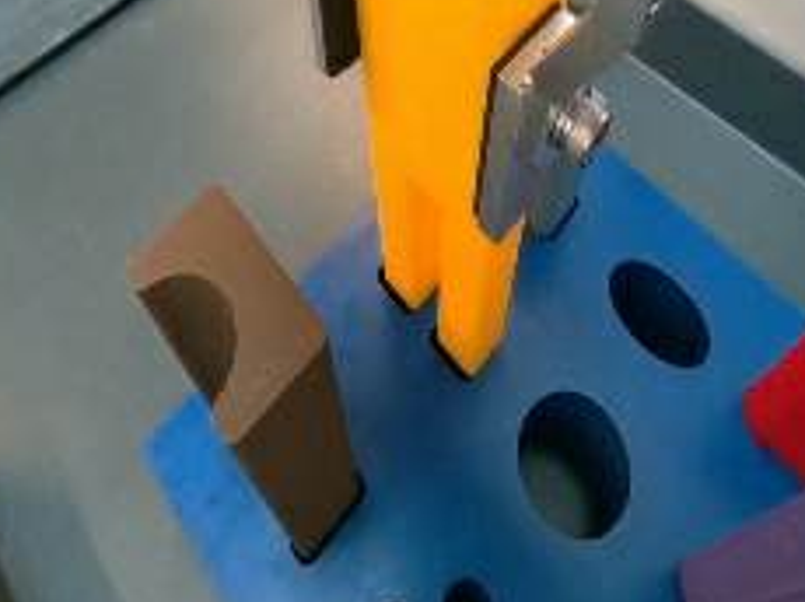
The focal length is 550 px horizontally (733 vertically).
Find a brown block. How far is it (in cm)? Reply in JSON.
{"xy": [260, 407], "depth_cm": 11.7}
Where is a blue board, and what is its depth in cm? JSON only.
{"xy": [372, 554], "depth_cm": 19.7}
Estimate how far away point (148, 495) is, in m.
0.256
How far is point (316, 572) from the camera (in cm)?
19.5
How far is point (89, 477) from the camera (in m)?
0.259
